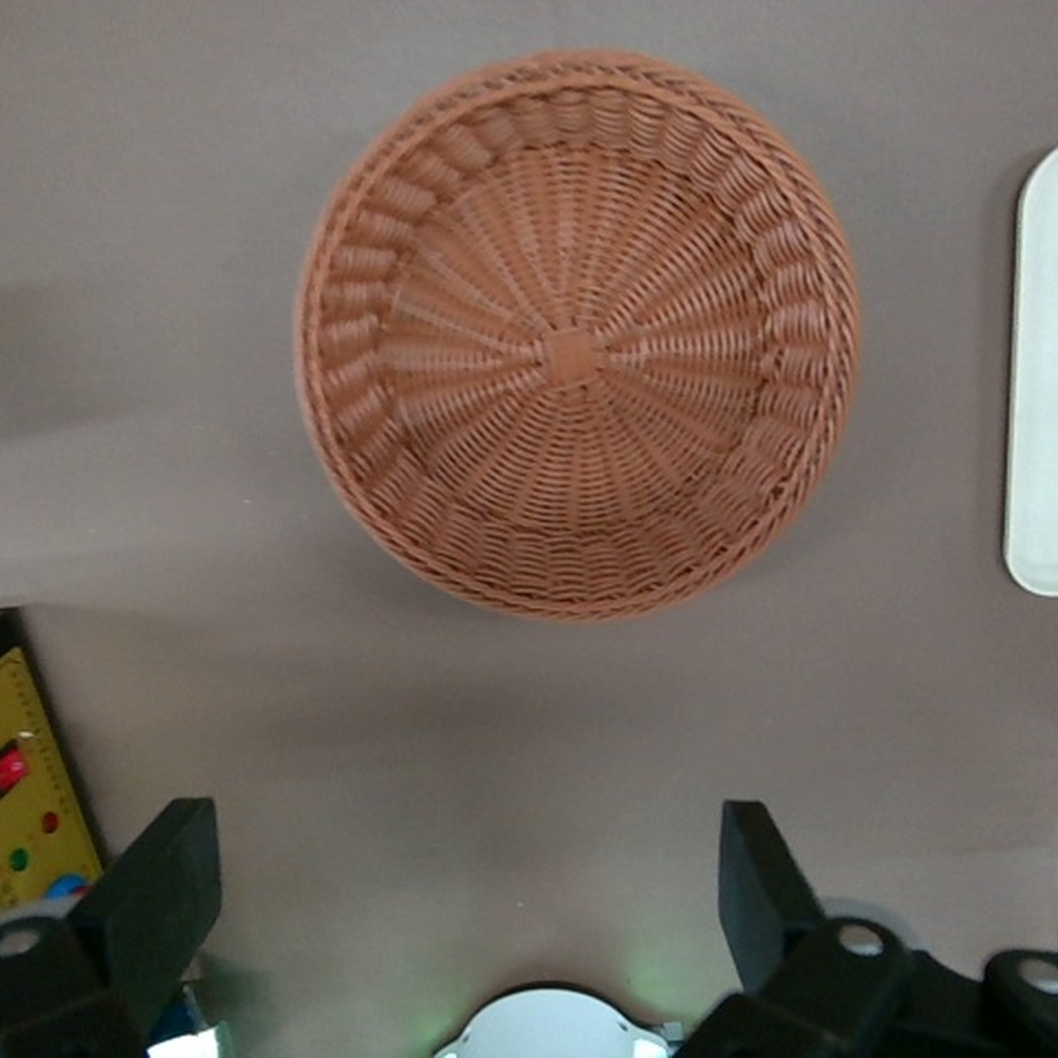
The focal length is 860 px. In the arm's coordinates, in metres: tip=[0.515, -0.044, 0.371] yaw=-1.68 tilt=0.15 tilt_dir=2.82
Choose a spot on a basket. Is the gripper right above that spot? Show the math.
Basket: at (574, 320)
Where the gripper would land: (533, 440)
Offset right in the image: about 0.024 m
Offset up in the image: about 0.069 m
Image right, in the arm's axes = (cos(yaw), sin(yaw)) = (cos(-1.68), sin(-1.68)) = (-0.109, -0.994)
Image up, in the arm's axes = (-sin(yaw), cos(yaw)) = (0.994, -0.109)
Move = offset right * image right + offset up * image up = 0.024 * (-0.109, -0.994) + 0.069 * (0.994, -0.109) = (0.066, -0.031) m
Goal = tip + move = (0.515, -0.044) + (0.066, -0.031) = (0.581, -0.075) m
Distance to move = sqrt(0.066^2 + (-0.031)^2) = 0.073 m
Lined up (within 0.02 m)? 0.073 >= 0.02, so no
